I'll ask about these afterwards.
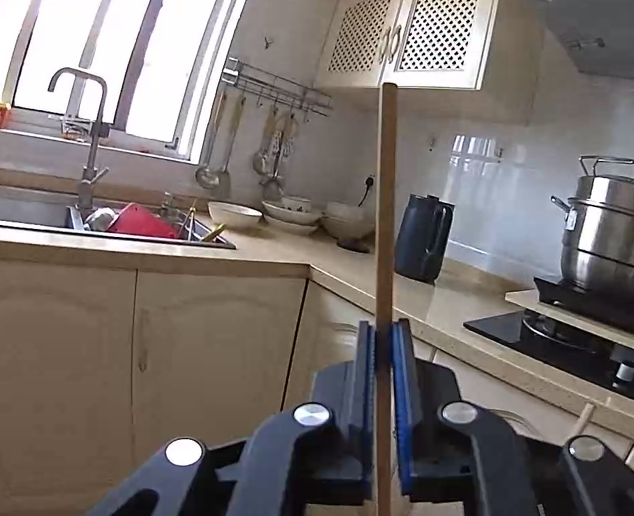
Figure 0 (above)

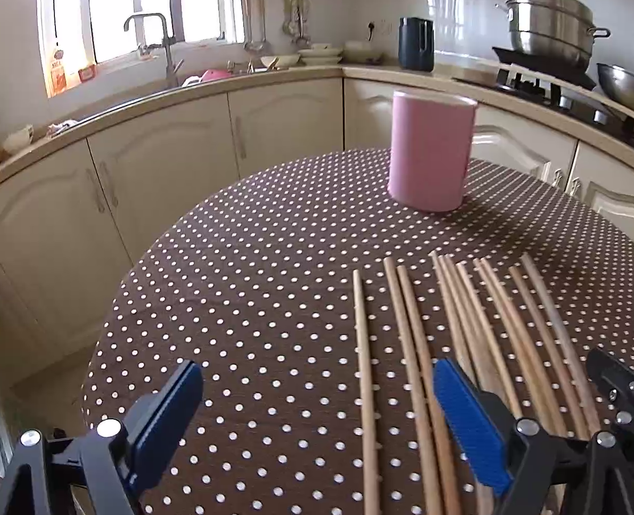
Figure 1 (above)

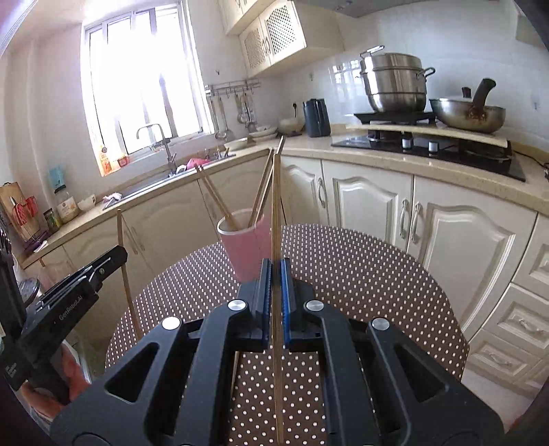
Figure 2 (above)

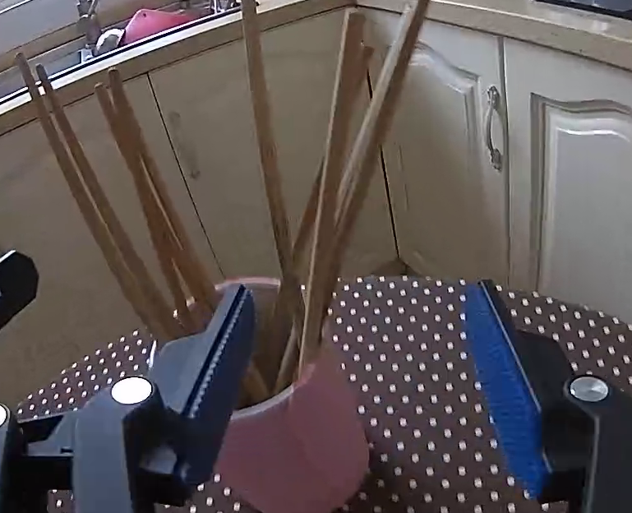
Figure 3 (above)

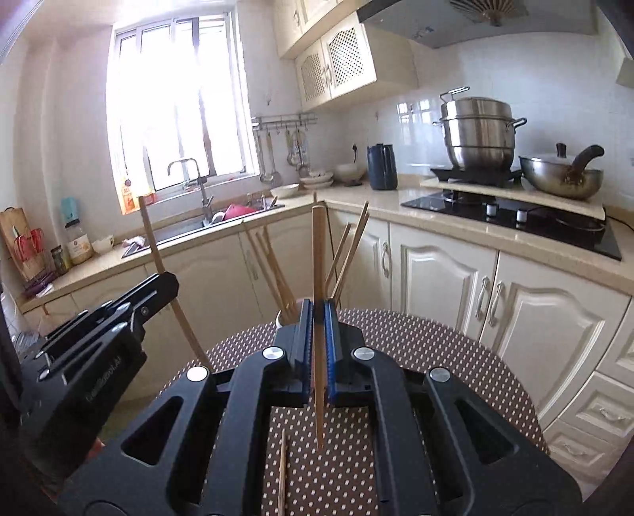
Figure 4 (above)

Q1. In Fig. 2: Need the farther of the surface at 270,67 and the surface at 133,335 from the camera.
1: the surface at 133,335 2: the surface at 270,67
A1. 2

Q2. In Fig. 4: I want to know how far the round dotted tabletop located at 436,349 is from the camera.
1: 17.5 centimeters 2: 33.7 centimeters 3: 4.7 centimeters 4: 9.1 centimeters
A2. 2

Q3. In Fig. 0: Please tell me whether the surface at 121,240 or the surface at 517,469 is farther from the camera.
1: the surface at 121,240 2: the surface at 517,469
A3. 1

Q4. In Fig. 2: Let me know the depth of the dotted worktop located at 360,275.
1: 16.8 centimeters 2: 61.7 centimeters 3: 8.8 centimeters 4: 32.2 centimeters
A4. 4

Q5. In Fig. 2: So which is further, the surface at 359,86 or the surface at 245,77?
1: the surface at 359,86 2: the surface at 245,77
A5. 2

